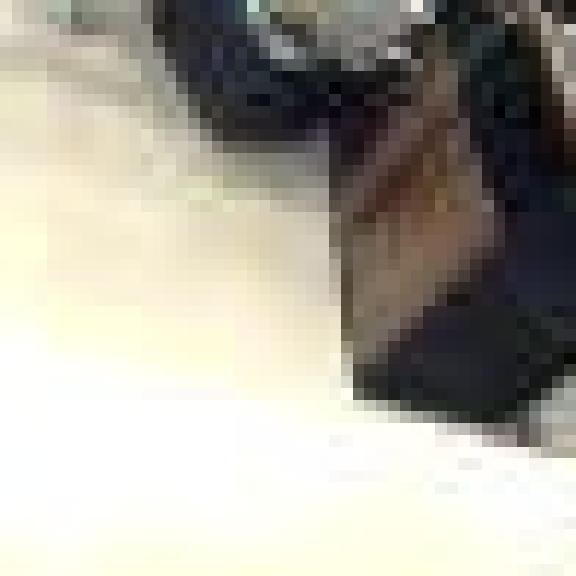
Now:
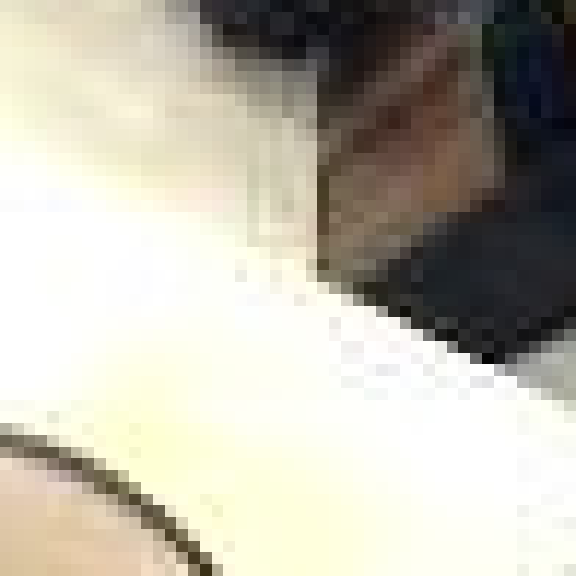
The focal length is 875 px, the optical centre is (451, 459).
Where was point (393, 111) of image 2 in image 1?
[396, 174]
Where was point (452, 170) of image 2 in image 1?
[455, 225]
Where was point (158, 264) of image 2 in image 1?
[151, 414]
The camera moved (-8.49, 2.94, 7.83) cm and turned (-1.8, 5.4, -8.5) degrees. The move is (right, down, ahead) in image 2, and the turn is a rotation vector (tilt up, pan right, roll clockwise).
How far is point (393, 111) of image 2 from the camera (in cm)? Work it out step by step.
In image 1: (396, 174)
Lens distortion: too large to triangulate
Depth by eye ≈ 174.0 cm
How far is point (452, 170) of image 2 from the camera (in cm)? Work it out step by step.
In image 1: (455, 225)
Lens distortion: too large to triangulate
Depth by eye ≈ 153.4 cm
